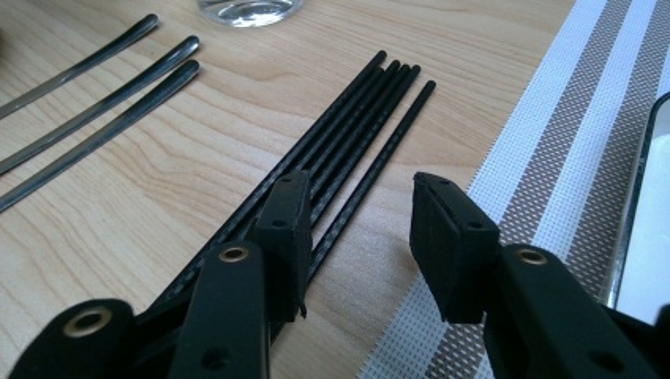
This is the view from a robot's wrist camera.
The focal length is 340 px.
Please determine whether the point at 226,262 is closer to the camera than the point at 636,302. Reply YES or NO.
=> YES.
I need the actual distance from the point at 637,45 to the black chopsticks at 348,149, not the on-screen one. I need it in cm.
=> 16 cm.
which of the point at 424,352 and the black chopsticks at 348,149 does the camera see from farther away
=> The black chopsticks at 348,149.
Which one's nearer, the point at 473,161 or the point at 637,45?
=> The point at 473,161.
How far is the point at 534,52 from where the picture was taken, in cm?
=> 17 cm.
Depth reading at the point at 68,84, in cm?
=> 16 cm.
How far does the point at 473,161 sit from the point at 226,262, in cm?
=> 10 cm.
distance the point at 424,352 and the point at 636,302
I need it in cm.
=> 7 cm.
